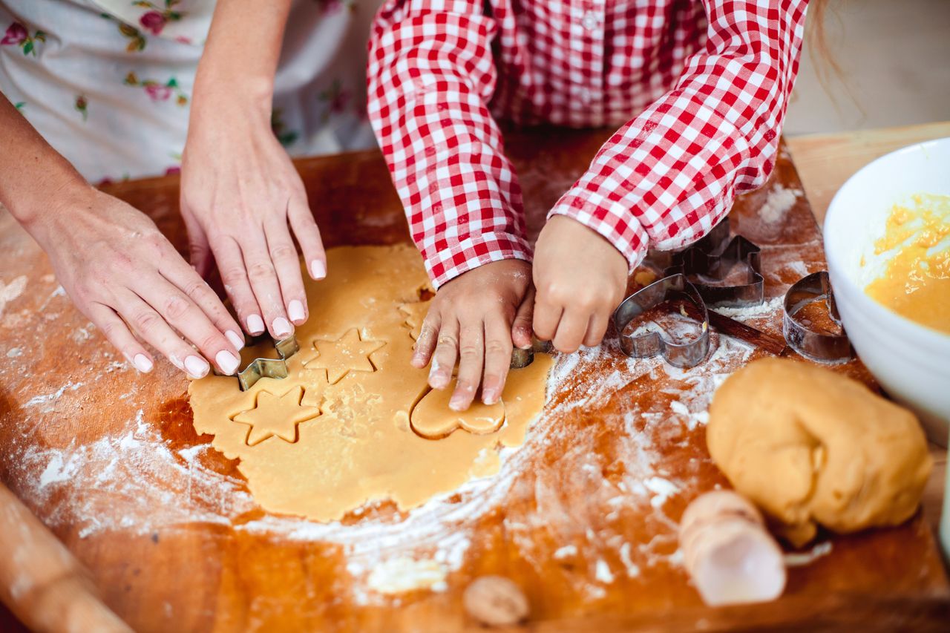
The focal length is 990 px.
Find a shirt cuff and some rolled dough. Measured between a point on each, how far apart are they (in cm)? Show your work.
Shirt cuff: pixel (475, 254), depth ≈ 69.2 cm
Rolled dough: pixel (356, 402), depth ≈ 66.5 cm
Gap in the image plane ≈ 12.9 cm
Depth gap = 69.2 - 66.5 = 2.7 cm
Straight-line distance = √(gap in the image plane² + depth gap²) = √(12.9² + 2.7²) = 13.2 cm
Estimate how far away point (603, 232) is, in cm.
63.5
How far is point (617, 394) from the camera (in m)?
0.646
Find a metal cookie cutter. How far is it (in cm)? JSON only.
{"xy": [719, 267], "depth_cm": 72.3}
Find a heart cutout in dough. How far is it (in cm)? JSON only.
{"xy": [450, 419], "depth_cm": 64.2}
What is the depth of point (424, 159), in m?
0.735
